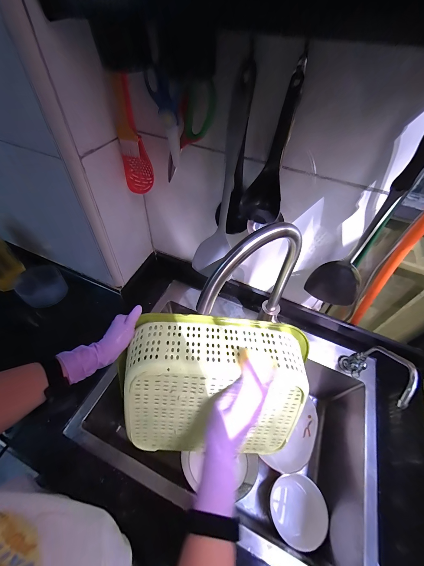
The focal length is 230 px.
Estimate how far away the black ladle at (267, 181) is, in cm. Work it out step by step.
Edge pixels: (305, 45), (274, 221)
Real size ≈ 28.1 cm
Apparent size = √((305 − 274)² + (221 − 45)²) = 179 px
Depth = focal length × real size ÷ apparent size = 230 × 28.1 ÷ 179 = 36.1 cm
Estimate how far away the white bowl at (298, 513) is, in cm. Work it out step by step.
Edge pixels: (298, 473), (298, 552)
Real size ≈ 17.8 cm
Apparent size = 552 − 473 = 79 px
Depth = focal length × real size ÷ apparent size = 230 × 17.8 ÷ 79 = 51.8 cm
